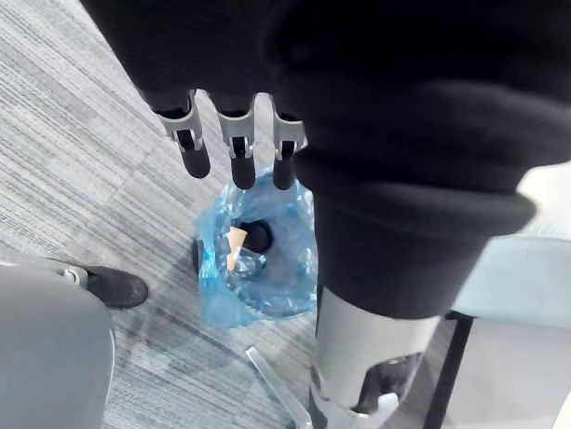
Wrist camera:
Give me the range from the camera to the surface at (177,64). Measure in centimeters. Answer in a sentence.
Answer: The surface at (177,64) sits about 7.1 cm away.
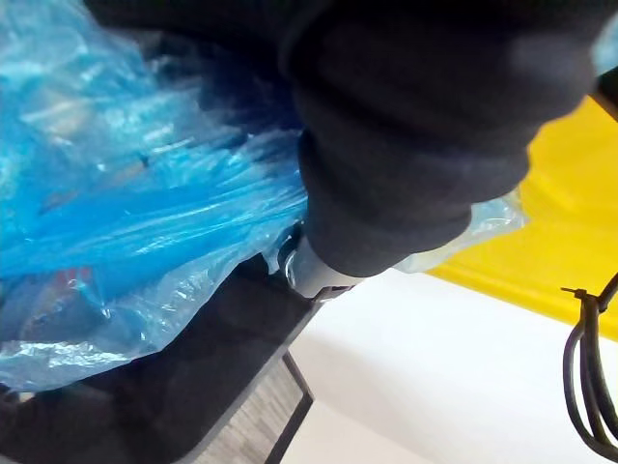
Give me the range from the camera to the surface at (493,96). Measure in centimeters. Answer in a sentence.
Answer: The surface at (493,96) sits about 4.7 cm away.
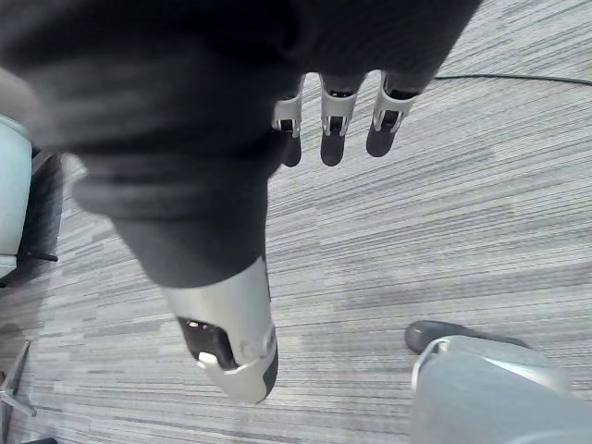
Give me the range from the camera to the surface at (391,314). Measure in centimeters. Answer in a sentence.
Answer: The surface at (391,314) sits about 54.2 cm away.
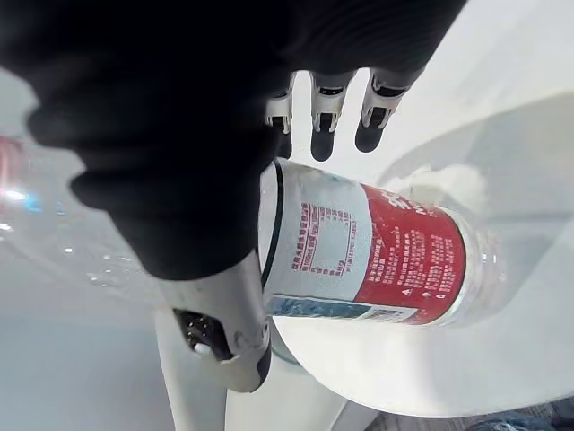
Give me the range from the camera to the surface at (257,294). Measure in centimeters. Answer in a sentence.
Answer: The surface at (257,294) sits about 7.1 cm away.
